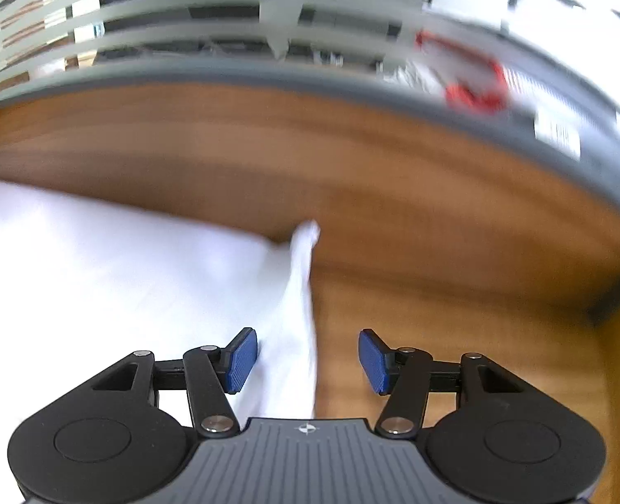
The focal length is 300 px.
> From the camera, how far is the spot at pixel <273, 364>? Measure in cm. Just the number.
19.7
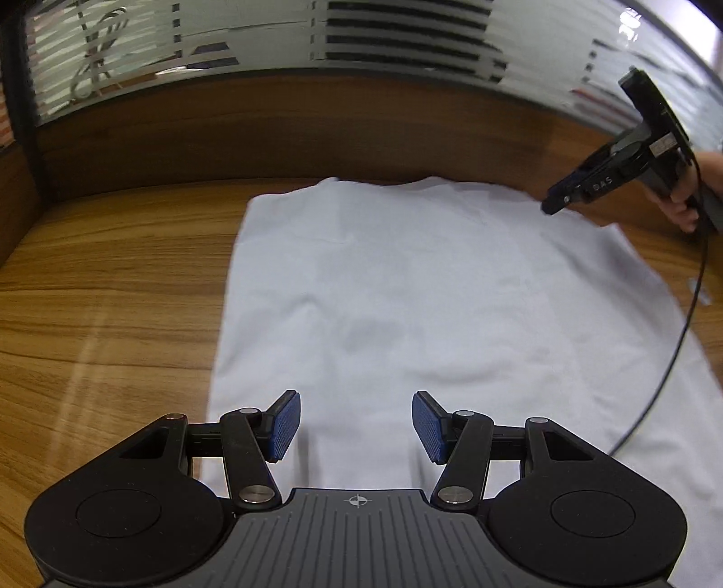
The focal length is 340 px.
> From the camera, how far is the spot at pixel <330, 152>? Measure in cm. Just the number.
34.8
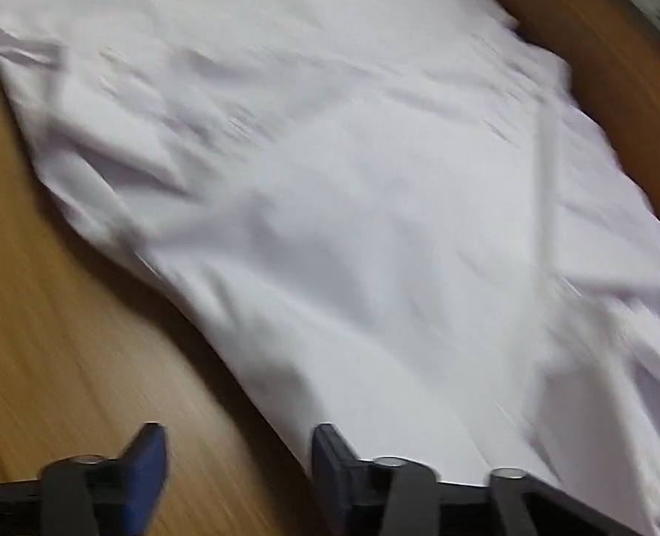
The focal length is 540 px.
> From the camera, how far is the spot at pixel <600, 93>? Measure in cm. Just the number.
57.3
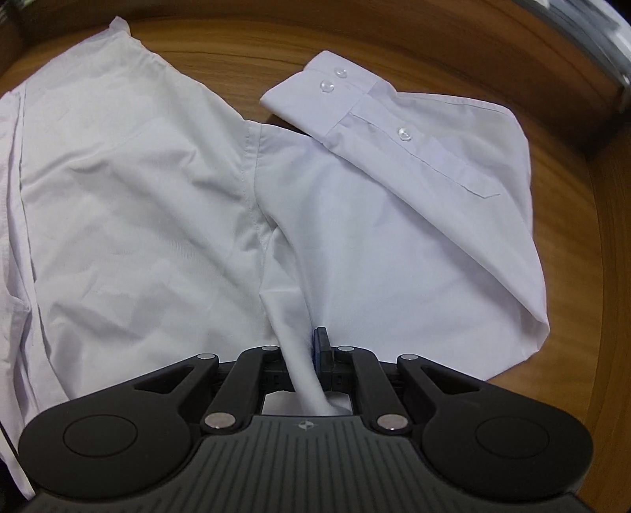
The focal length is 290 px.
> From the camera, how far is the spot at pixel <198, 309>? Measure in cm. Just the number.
14.5
